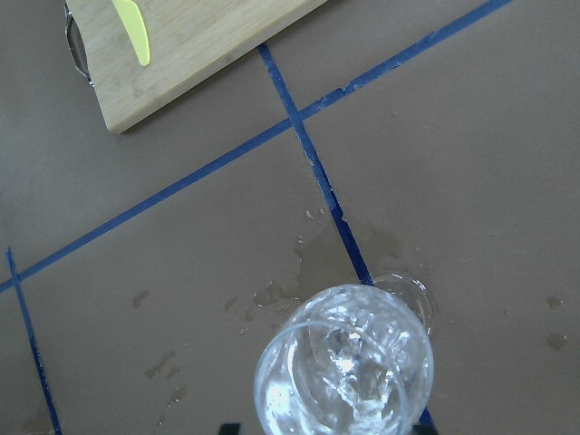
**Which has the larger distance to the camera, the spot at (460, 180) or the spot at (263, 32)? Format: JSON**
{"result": "spot at (263, 32)"}

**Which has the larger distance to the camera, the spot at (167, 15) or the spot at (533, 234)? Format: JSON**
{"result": "spot at (167, 15)"}

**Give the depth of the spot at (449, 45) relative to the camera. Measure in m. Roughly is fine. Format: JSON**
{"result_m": 0.34}

